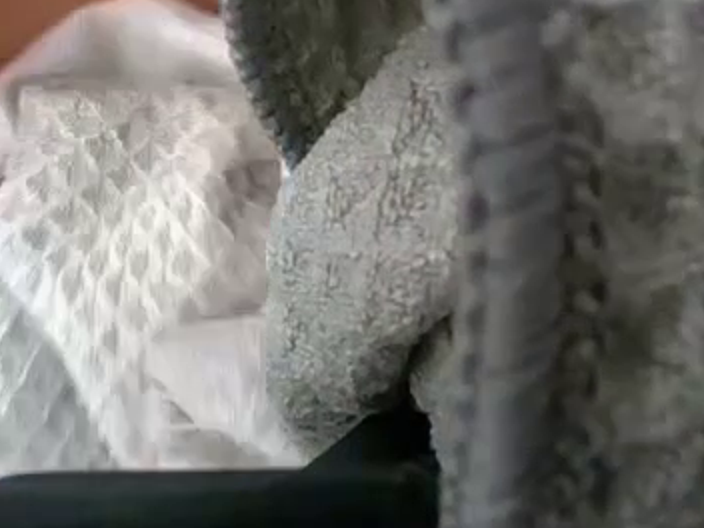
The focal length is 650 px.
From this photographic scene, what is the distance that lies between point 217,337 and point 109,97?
54 mm

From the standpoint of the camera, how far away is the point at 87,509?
39 mm

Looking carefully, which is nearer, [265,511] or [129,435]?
[265,511]

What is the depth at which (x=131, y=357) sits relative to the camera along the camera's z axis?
132 mm

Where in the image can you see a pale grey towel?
(659, 185)

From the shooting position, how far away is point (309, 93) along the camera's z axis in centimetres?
9.4

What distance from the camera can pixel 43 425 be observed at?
137 mm

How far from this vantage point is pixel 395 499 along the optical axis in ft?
0.118

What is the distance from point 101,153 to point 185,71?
0.075 ft

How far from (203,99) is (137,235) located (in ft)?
0.098

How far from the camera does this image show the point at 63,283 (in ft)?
0.449

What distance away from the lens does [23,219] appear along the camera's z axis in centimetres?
13.8

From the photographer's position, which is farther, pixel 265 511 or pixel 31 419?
pixel 31 419

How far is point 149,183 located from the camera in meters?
0.136

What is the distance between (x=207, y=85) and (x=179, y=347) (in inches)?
2.07

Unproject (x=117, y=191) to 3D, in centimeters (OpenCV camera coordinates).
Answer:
(-4.5, -1.5, 13.7)

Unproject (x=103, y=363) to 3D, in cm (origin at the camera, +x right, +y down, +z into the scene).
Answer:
(-4.6, 1.8, 13.3)
